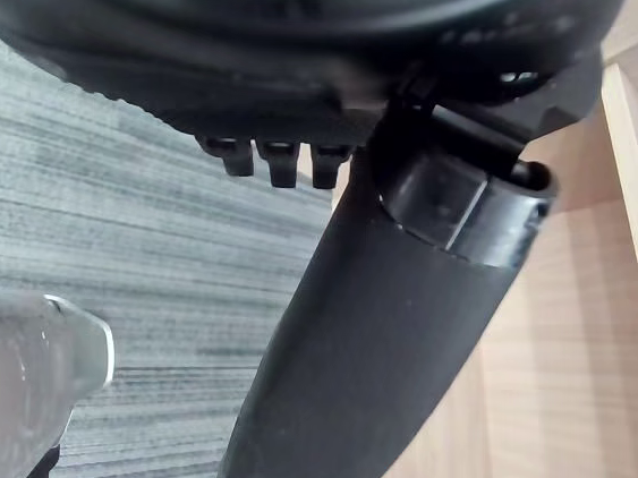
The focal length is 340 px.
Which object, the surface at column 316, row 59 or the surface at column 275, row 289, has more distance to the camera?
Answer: The surface at column 275, row 289.
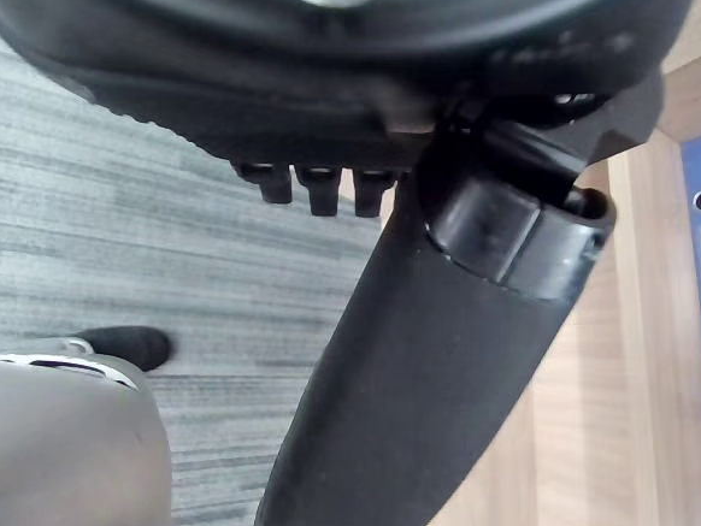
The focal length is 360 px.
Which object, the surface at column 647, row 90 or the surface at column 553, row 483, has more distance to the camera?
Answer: The surface at column 553, row 483.
